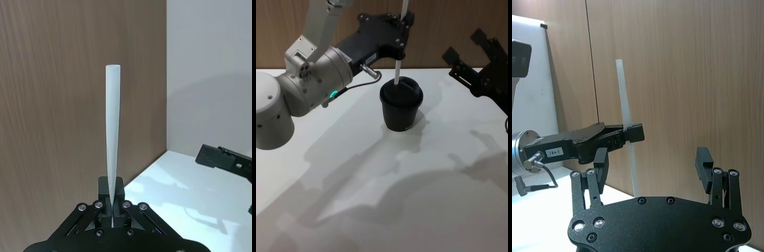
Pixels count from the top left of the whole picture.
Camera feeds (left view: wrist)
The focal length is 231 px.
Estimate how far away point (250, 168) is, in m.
0.214
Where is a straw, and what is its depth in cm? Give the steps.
Position in the image: (113, 126)
Opposite edges: (113, 64), (113, 205)
Size in the image = 205 - 64 = 141 px
Actual size ~ 8.8 cm
Distance from the camera = focal length * actual size / size in the image = 231 * 8.8 / 141 = 14.4 cm
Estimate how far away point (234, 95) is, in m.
0.587
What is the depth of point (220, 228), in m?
0.465
